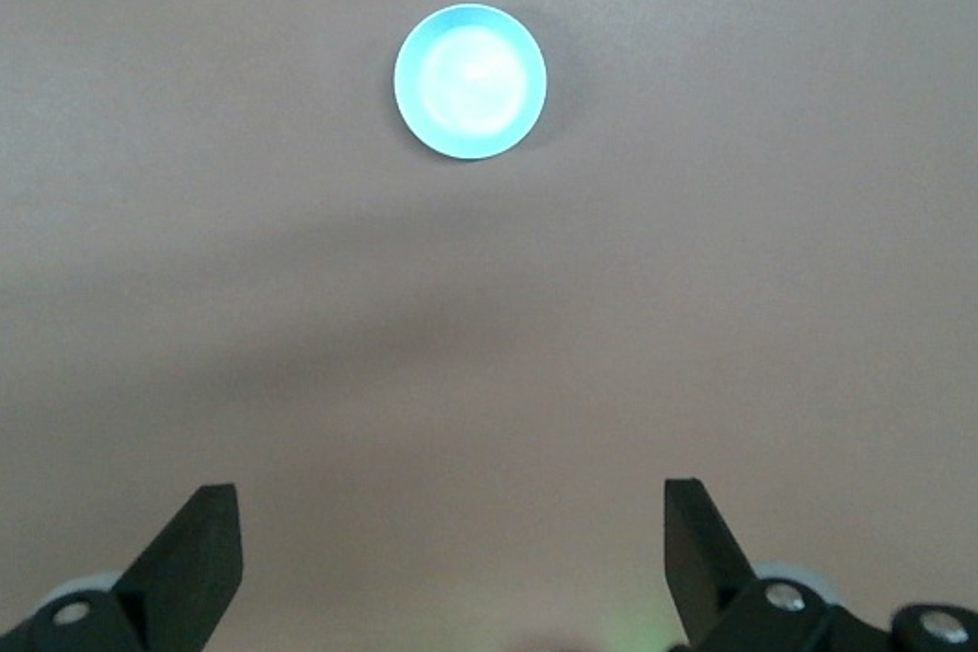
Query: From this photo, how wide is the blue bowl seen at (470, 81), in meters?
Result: about 0.124 meters
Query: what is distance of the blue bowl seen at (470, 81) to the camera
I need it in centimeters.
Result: about 60.3 centimeters
